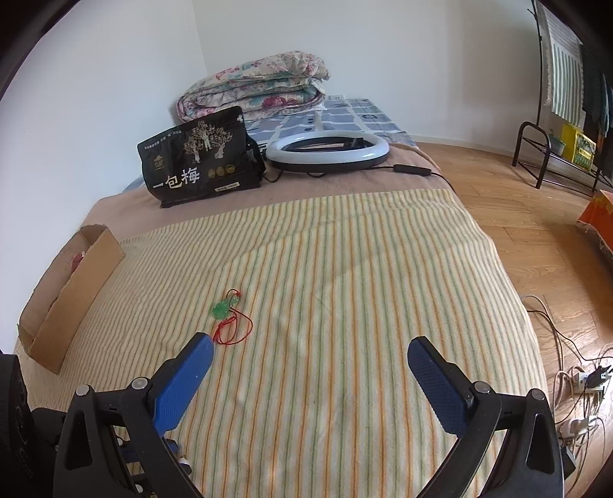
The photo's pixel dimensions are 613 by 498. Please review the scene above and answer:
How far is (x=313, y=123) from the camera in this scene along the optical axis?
0.745 metres

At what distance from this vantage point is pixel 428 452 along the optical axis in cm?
10.8

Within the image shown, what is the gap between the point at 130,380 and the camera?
0.168 m

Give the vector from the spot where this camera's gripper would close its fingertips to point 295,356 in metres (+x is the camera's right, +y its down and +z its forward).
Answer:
(-0.011, 0.035, 0.047)

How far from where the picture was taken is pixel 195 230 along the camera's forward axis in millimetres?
321

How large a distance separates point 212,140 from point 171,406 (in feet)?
1.290

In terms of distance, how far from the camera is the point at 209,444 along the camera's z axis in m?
0.131

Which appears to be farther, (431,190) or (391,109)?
(391,109)

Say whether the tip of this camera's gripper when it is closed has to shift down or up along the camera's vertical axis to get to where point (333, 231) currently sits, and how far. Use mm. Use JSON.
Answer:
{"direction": "up", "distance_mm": 76}

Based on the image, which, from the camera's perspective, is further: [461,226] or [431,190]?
[431,190]

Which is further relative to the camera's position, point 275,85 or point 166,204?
point 275,85

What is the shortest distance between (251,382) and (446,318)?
172 mm

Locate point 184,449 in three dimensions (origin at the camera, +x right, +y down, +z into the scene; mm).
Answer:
(-99, 147, 126)

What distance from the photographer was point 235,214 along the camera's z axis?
0.322 m

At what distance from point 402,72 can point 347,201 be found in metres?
1.447

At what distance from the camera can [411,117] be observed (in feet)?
4.107

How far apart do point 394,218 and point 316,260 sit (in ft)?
0.367

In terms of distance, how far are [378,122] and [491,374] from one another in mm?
824

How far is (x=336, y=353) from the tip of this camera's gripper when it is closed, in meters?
0.059

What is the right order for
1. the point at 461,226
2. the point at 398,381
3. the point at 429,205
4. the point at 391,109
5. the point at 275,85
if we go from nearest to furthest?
the point at 398,381 → the point at 461,226 → the point at 429,205 → the point at 275,85 → the point at 391,109

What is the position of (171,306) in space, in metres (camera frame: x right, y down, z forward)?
(-0.151, 0.044, 0.227)

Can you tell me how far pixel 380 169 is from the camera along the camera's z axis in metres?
0.378

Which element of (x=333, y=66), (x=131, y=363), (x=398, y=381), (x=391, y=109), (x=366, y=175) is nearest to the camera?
(x=398, y=381)

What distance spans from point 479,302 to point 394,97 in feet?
5.101

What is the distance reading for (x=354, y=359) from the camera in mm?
169

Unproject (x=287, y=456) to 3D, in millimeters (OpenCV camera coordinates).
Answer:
(-14, 131, 124)

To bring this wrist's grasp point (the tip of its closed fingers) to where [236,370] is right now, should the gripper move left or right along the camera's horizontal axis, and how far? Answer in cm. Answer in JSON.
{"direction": "left", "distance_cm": 5.9}
